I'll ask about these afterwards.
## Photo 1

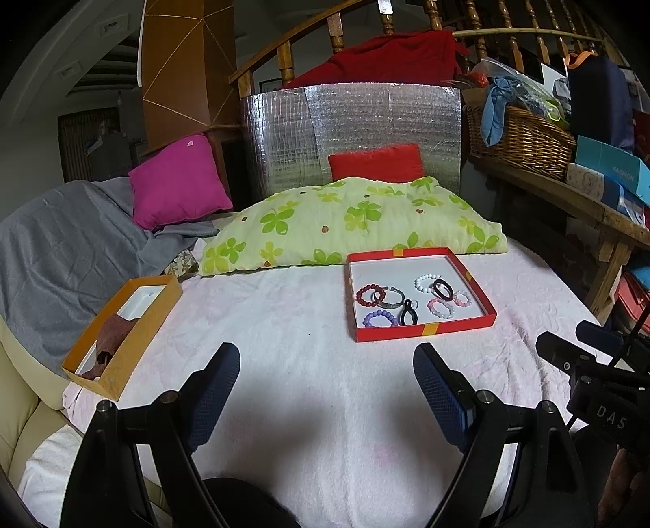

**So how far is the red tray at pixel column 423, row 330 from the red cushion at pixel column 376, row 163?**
approximately 0.842 metres

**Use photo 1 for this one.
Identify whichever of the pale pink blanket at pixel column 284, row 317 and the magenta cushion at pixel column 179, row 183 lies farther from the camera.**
the magenta cushion

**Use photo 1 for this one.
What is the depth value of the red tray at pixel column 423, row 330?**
approximately 0.387 metres

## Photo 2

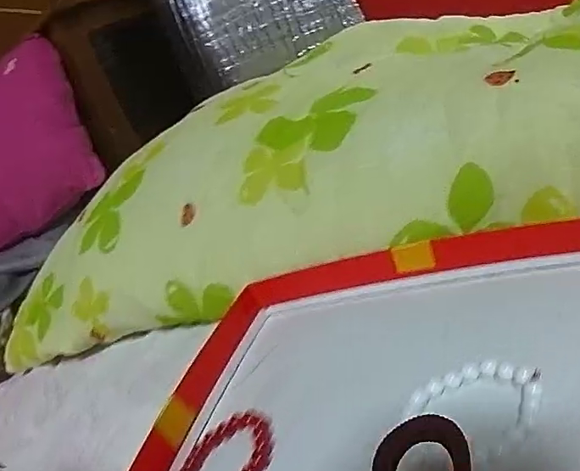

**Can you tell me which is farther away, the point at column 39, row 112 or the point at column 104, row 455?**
the point at column 39, row 112

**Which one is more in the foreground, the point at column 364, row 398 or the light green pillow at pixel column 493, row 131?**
the point at column 364, row 398

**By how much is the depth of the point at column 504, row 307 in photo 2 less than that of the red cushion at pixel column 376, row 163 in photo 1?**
0.719 metres

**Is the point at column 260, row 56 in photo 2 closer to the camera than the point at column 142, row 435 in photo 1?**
no

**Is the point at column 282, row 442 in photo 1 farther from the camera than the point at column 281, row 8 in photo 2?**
no

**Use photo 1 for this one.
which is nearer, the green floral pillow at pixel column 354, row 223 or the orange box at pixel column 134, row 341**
the orange box

